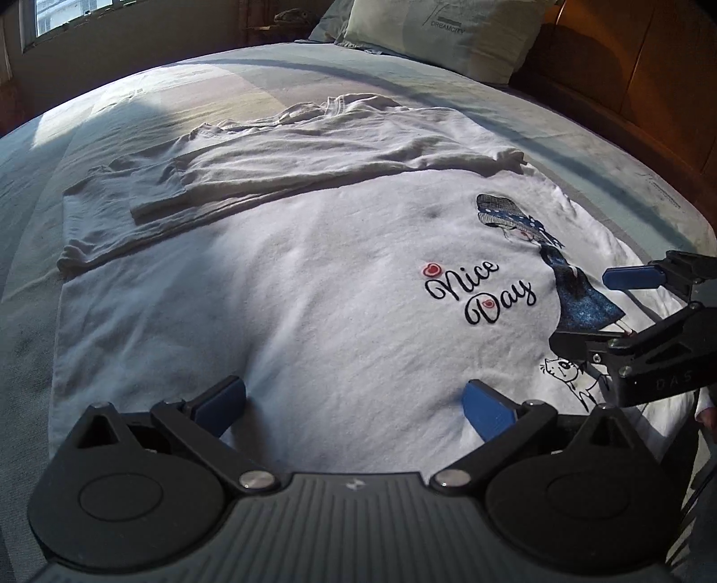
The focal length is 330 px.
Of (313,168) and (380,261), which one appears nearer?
(380,261)

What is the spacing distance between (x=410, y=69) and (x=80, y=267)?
80.7 cm

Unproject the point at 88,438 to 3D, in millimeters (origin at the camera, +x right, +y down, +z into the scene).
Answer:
(-72, 37, 63)

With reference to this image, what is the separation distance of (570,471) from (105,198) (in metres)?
0.36

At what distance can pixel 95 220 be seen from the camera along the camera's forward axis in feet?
0.71

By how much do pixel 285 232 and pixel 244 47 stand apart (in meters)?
2.35

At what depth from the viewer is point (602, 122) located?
57.3cm

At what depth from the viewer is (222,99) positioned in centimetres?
43.3

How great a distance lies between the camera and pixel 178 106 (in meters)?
0.42

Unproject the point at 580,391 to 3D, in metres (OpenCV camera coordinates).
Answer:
(0.129, 0.051, 0.156)

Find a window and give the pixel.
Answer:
(67, 17)

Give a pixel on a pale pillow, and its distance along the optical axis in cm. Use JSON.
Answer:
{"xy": [452, 31], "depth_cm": 64.0}

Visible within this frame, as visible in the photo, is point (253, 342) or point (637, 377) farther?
point (253, 342)

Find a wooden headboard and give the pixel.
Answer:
[627, 67]

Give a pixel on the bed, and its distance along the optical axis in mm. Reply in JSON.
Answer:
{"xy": [135, 103], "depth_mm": 465}

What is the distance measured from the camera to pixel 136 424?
0.08 m

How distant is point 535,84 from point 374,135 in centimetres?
72.7

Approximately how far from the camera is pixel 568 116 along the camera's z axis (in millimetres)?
648

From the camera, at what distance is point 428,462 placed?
13.1 cm

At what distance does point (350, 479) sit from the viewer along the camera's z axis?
6.1cm

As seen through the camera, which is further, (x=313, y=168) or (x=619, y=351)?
(x=313, y=168)

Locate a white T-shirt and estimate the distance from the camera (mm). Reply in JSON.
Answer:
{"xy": [313, 286], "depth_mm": 190}
